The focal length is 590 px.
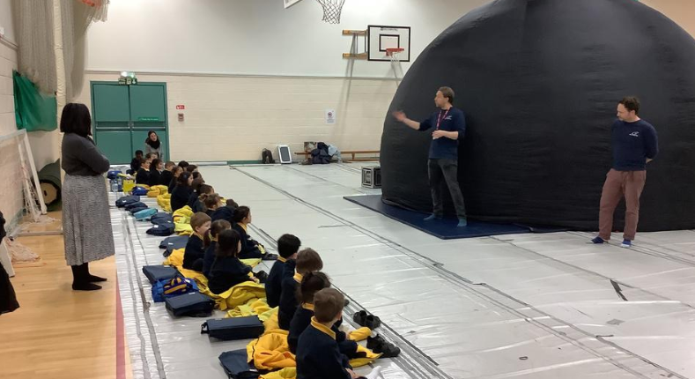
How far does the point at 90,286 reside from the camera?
223 inches

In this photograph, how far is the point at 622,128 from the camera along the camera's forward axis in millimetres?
6984

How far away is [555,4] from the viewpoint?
830 centimetres

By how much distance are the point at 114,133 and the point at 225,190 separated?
21.3 feet

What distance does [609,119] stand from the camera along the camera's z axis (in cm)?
762

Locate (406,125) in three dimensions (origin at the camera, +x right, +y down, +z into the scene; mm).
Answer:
(911, -986, 9109)

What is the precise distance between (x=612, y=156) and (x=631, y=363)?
427cm

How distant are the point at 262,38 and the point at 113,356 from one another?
15115 mm

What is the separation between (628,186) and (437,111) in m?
2.71

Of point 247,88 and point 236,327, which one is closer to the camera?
point 236,327

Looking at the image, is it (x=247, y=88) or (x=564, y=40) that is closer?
(x=564, y=40)

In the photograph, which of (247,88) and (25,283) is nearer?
(25,283)

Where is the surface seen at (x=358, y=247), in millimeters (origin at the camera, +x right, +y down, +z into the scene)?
(138, 694, 7098)

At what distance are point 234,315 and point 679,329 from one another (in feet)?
11.3

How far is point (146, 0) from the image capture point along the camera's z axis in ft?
55.0

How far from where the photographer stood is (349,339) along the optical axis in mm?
4090

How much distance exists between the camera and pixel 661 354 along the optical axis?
4.04 meters

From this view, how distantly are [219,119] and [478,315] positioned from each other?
1436 cm

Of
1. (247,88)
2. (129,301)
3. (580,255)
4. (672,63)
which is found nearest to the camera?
(129,301)

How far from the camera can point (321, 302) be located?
321 centimetres

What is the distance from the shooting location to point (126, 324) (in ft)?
15.3

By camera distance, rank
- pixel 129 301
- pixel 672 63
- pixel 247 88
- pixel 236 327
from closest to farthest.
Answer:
pixel 236 327 < pixel 129 301 < pixel 672 63 < pixel 247 88

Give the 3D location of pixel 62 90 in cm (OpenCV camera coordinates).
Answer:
(-351, -122, 726)
